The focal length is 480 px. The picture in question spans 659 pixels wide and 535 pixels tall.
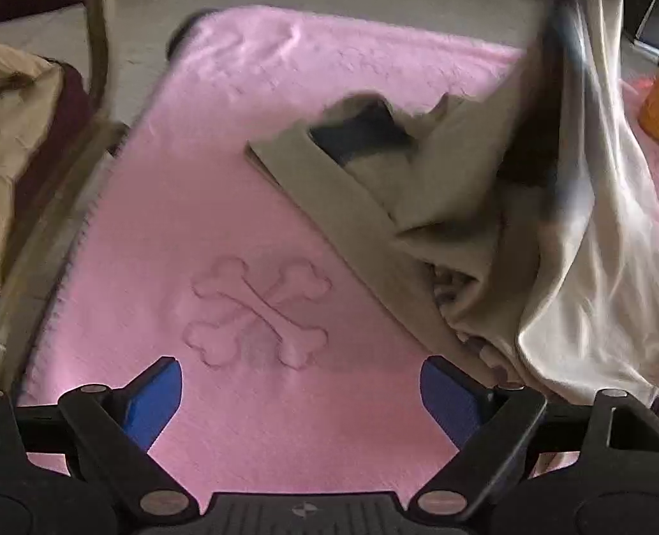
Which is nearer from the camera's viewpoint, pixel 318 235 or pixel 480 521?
pixel 480 521

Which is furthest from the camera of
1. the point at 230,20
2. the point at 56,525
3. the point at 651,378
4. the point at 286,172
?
the point at 230,20

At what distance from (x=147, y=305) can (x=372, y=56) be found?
37.3cm

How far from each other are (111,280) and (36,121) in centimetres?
13.0

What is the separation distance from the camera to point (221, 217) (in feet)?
1.039

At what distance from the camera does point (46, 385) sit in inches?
8.98

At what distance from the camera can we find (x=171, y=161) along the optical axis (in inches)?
13.55

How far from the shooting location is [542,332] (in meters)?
0.244

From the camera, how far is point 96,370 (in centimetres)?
24.0

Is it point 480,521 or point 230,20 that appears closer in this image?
point 480,521

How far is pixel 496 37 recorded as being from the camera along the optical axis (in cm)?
163.9

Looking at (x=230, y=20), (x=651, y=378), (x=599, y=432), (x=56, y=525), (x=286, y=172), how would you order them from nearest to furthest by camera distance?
(x=56, y=525)
(x=599, y=432)
(x=651, y=378)
(x=286, y=172)
(x=230, y=20)

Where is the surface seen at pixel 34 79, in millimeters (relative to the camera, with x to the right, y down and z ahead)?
(-226, -143, 293)

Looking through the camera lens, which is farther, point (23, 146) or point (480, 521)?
point (23, 146)

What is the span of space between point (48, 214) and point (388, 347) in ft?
0.788

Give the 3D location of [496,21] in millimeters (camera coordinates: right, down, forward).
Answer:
(721, -1028, 1728)

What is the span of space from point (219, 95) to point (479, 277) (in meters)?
0.289

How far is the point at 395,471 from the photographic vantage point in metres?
0.230

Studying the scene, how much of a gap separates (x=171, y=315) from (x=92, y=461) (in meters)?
0.207

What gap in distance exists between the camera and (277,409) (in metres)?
0.244

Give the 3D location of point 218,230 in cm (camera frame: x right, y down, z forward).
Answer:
(-7.4, -2.4, 30.9)

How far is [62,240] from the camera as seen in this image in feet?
0.974

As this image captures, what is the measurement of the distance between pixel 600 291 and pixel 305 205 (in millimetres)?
206
